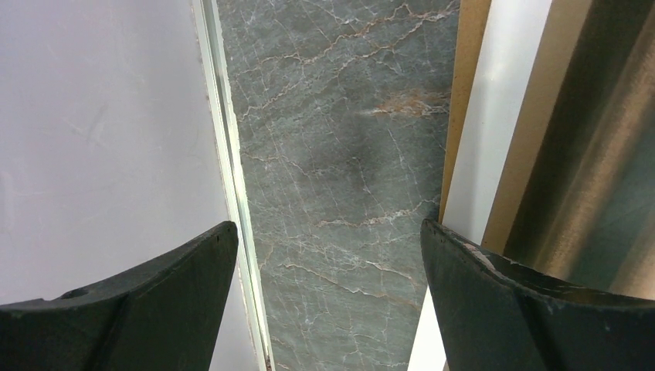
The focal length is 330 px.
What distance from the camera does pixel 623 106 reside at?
98 mm

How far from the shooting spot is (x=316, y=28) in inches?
5.79

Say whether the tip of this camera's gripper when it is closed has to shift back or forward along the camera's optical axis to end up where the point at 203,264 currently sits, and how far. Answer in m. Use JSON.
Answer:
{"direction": "back", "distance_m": 0.041}

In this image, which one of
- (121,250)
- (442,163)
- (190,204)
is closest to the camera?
(442,163)

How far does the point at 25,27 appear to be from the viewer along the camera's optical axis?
0.575 feet

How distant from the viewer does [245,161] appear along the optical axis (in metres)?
0.204

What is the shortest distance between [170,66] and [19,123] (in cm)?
9.9

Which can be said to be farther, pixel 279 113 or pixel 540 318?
pixel 279 113

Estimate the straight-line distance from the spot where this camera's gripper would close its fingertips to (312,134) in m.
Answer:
0.049

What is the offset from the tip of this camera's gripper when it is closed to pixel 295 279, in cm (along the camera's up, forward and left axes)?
(-4.2, 6.8, 2.2)

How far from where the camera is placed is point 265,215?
0.693ft

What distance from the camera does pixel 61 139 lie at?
0.647 ft

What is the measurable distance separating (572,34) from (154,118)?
24.9 cm

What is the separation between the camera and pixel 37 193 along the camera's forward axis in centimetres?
19.2

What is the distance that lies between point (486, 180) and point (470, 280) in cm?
4.5

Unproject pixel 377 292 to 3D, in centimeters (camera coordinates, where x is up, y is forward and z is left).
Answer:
(-5.8, 18.1, -2.4)

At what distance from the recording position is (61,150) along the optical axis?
198 mm

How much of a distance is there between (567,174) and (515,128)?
2.2 centimetres

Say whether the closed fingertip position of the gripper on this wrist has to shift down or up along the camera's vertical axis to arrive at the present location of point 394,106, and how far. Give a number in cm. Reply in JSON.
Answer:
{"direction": "up", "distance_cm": 5.2}

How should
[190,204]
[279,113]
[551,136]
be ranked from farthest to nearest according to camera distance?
1. [190,204]
2. [279,113]
3. [551,136]

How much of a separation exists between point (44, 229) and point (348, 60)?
8.04 inches

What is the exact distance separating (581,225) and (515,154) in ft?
0.107

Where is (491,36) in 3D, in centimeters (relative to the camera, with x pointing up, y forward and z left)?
(4.9, 10.8, -5.2)

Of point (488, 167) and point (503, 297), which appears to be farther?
point (488, 167)

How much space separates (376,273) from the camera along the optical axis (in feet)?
0.582

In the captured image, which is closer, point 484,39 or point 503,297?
point 503,297

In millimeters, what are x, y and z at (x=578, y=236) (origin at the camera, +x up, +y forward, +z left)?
(-17, 115, -86)
